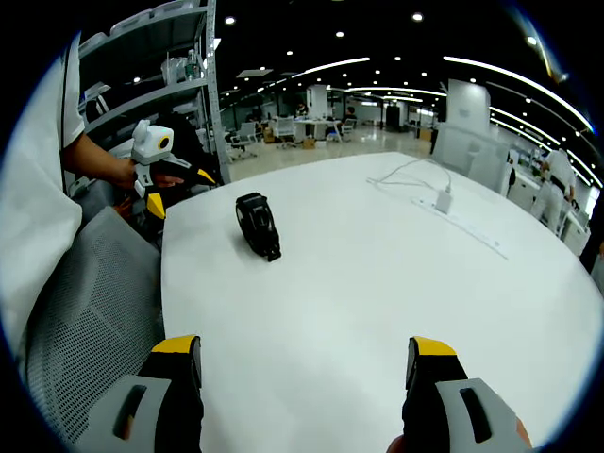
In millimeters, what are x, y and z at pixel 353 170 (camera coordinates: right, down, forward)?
(161, -227, 613)

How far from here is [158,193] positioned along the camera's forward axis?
0.25m

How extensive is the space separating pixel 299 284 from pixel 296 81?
6202 millimetres

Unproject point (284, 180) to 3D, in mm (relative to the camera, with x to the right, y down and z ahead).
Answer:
(-60, -179, 587)

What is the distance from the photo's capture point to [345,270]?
270 mm

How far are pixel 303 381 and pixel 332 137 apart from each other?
500.0cm

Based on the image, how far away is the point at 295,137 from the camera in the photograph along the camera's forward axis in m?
4.27

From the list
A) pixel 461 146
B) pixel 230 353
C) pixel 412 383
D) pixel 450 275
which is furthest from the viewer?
pixel 461 146

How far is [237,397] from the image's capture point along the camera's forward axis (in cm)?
13.9

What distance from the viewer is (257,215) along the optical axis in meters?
0.29

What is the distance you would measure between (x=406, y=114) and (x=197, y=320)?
6.57 meters

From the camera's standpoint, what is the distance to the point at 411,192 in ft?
1.51

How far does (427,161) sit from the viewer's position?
0.73 meters

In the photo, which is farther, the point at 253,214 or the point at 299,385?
the point at 253,214

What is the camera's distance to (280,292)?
0.811 feet

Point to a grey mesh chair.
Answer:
(86, 312)

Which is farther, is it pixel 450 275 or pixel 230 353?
pixel 450 275

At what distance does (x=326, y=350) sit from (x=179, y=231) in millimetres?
413
